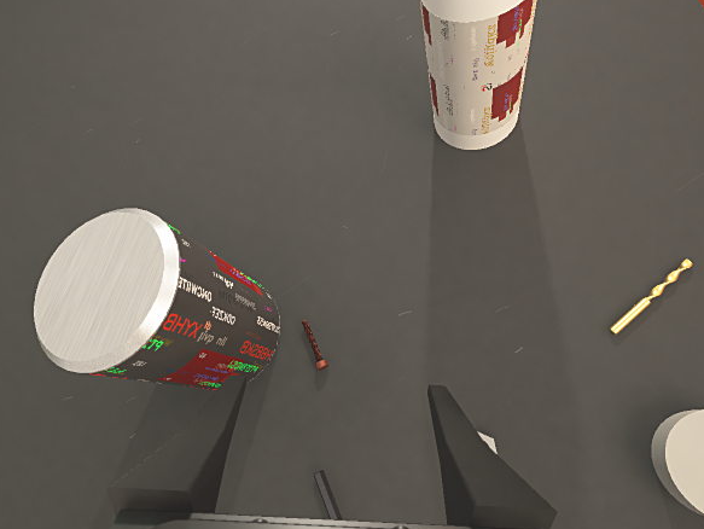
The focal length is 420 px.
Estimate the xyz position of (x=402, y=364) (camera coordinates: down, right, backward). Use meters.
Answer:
(0.057, 0.029, -0.238)

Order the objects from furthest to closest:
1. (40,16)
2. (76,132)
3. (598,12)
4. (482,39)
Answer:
(40,16)
(76,132)
(598,12)
(482,39)

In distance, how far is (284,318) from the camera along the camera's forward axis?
267mm

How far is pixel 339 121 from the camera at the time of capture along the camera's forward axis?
31.0cm

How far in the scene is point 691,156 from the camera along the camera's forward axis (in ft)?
0.780

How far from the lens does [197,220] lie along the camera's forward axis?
31.3 centimetres

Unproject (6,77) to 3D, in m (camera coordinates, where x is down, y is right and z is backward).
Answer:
(-0.207, -0.384, -0.452)

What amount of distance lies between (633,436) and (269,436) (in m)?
0.187

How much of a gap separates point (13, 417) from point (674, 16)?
52.3 centimetres

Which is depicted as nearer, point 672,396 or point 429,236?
point 672,396

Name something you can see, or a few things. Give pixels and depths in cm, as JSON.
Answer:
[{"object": "bolt", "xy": [314, 347], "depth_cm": 24.9}, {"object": "cap", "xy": [694, 460], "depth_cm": 17.9}, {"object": "bottle", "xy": [477, 53], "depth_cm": 20.2}, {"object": "can", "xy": [151, 306], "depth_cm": 16.2}, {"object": "hex key", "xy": [327, 495], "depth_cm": 21.9}]

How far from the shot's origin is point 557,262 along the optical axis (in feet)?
0.775

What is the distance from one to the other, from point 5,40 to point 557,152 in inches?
24.08

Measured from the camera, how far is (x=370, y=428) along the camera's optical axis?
0.757ft

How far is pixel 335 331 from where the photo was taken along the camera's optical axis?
255 mm

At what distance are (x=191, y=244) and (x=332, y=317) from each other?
102mm

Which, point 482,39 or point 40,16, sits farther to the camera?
point 40,16

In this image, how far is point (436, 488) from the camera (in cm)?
21.3
